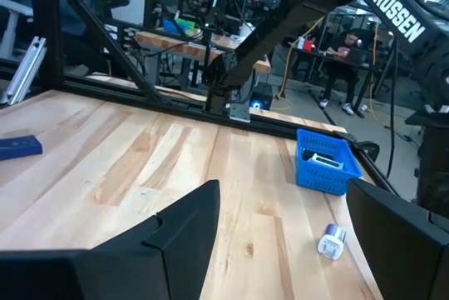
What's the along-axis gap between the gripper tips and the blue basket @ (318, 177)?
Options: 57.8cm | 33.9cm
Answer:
33.9cm
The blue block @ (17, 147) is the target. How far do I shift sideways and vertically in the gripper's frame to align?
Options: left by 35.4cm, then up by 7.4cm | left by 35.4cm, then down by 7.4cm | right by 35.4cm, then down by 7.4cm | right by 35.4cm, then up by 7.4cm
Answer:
left by 35.4cm, then down by 7.4cm
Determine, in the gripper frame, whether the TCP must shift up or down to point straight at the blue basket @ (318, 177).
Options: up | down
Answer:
down
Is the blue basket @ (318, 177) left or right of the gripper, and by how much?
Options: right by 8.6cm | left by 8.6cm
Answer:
right by 8.6cm
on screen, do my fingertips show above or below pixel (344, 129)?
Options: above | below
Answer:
below
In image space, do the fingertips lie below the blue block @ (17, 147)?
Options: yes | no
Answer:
yes
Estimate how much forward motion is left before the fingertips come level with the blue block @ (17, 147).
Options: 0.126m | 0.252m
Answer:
0.252m
